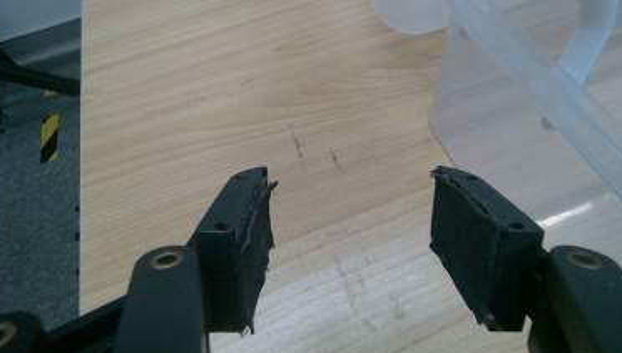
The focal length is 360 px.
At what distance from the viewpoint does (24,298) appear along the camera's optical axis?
2.804 ft

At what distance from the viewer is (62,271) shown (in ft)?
2.868

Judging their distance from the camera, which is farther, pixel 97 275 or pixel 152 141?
pixel 152 141

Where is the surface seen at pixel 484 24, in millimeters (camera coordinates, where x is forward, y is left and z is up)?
(151, -73, 64)

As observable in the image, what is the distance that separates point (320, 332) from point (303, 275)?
0.031m

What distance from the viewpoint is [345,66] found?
28.0 cm

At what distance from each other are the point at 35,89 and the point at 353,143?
136.5 centimetres

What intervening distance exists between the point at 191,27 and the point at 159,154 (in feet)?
0.446

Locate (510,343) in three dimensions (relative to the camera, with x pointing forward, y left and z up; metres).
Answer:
(0.175, -0.097, -0.081)

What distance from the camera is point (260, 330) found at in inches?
7.55

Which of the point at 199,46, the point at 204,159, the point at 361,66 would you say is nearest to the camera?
the point at 204,159

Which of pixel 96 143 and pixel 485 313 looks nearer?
pixel 485 313

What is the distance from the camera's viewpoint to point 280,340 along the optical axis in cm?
18.8

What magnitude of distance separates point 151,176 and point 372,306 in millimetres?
167

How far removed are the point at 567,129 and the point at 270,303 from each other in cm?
15.9

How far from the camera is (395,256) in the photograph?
203 millimetres

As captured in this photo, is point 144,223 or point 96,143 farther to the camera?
point 96,143

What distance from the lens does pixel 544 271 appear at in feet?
0.227

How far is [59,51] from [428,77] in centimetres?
146.9

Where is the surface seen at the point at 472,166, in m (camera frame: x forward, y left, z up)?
(0.210, -0.094, 0.006)

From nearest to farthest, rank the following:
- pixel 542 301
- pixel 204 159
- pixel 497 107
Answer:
pixel 542 301 → pixel 497 107 → pixel 204 159

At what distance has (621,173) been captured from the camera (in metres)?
0.107

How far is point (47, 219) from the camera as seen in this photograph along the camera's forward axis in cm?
95.2
